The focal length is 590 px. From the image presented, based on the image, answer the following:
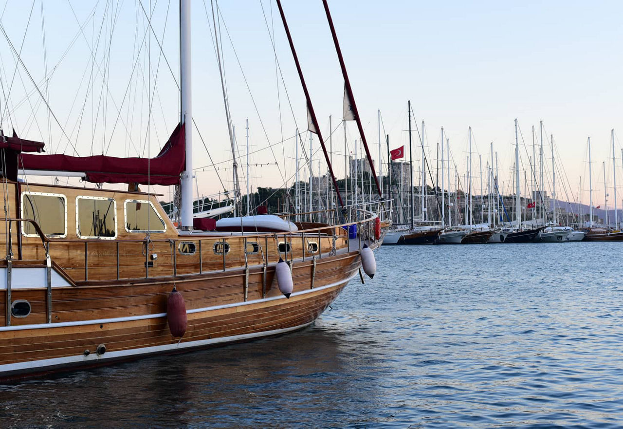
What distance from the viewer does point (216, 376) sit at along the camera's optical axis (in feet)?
36.3

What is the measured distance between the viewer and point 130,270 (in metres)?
11.1

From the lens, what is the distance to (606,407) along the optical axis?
9539 mm

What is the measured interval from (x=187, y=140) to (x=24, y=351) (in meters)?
5.47

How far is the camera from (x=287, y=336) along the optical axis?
14.7m

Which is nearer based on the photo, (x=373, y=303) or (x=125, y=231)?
(x=125, y=231)

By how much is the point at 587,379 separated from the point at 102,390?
8.88m

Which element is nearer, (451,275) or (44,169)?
(44,169)

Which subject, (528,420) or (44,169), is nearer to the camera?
(528,420)

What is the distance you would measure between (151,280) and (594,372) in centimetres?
886

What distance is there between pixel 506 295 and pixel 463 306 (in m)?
4.47

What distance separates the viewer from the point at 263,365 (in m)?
11.9

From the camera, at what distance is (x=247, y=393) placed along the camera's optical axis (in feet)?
33.2

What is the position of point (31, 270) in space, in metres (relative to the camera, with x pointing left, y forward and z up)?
(4.66, 9.83, -0.94)

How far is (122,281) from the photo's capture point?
1073 cm

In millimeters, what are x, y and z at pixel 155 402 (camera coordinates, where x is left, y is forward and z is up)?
(2531, 9547, -3047)

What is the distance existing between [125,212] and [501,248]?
67.1 metres

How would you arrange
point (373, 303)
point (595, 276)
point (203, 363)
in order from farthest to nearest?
point (595, 276) → point (373, 303) → point (203, 363)

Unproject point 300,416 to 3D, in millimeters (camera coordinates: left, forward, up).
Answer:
(166, 8945, -3054)

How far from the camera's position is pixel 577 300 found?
2322cm

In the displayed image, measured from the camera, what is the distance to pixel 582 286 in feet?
93.9

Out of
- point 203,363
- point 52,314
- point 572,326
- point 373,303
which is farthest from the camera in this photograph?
point 373,303

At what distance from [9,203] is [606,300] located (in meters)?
21.4
